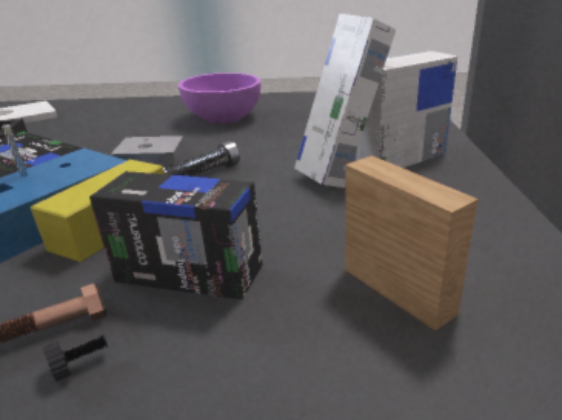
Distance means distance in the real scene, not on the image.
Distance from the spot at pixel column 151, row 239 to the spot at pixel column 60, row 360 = 0.084 meters
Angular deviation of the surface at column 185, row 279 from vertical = 0 degrees
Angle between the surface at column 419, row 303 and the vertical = 0 degrees
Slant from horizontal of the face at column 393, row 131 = 90 degrees
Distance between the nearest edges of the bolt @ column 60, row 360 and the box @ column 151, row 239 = 0.056 meters
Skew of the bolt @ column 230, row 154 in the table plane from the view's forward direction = 50 degrees
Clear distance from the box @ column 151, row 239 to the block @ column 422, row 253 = 0.058 meters
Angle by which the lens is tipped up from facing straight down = 62 degrees
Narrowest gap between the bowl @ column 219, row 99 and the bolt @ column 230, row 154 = 0.100 meters
